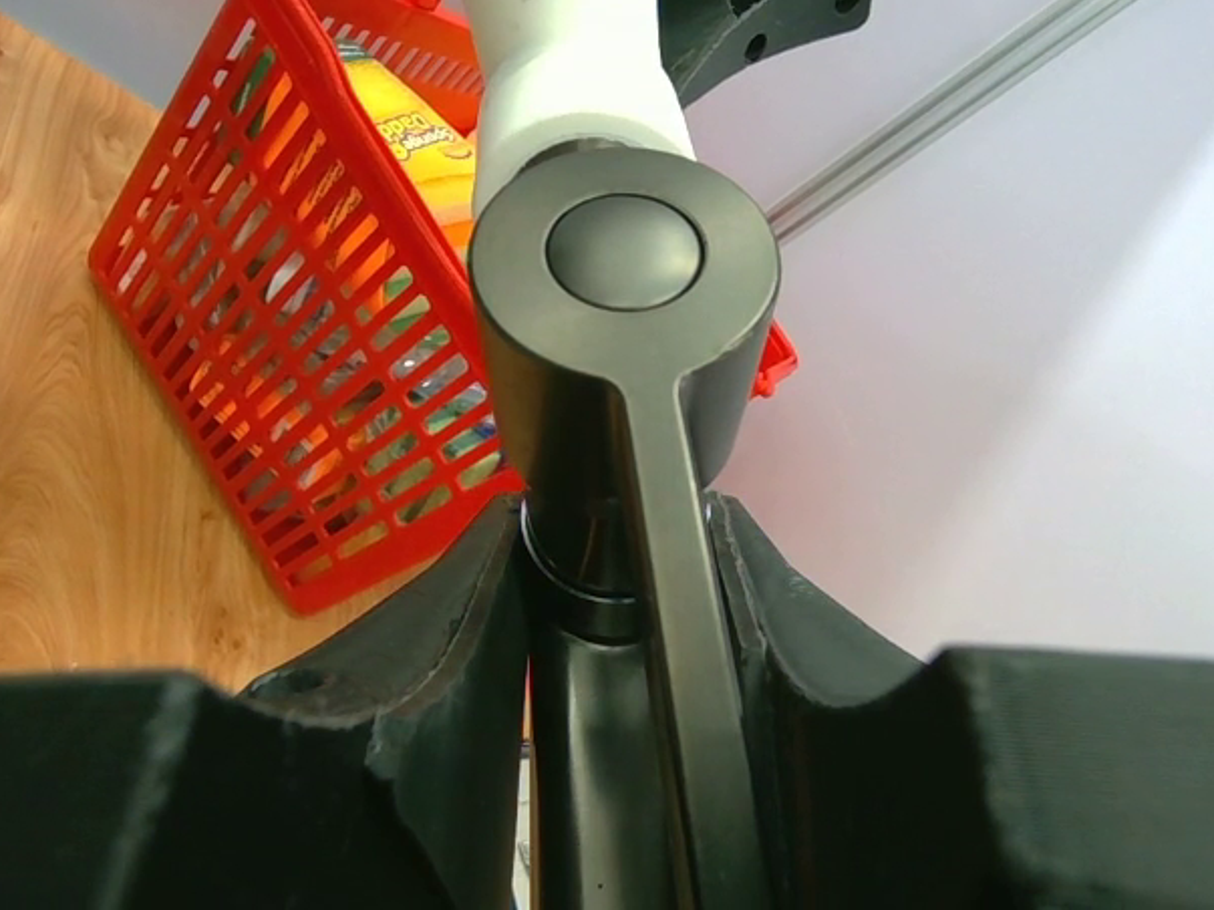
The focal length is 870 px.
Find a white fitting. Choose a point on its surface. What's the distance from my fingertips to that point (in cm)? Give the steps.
Where the fingertips would meet: at (578, 526), depth ≈ 14.9 cm
White fitting: at (560, 15), depth ≈ 13.6 cm
Forward = object depth - fingertip depth = 13.6 - 14.9 = -1.3 cm
Right of the fingertips ≈ -0.2 cm
Down from the fingertips ≈ -8.2 cm
Straight-line distance = sqrt(forward^2 + right^2 + down^2) = sqrt((-1.3)^2 + (-0.2)^2 + (-8.2)^2) = 8.3 cm
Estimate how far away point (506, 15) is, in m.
0.138
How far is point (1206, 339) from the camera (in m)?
0.636
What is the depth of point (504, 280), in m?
0.079
